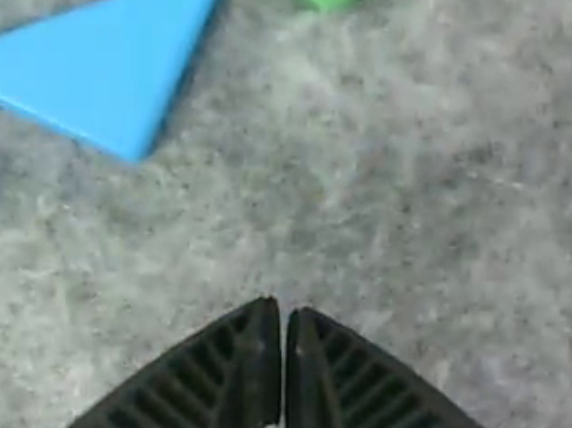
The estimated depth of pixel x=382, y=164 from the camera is 0.131 m.
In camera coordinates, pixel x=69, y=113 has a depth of 0.124 m.
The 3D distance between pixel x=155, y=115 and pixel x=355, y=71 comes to 0.032 m.
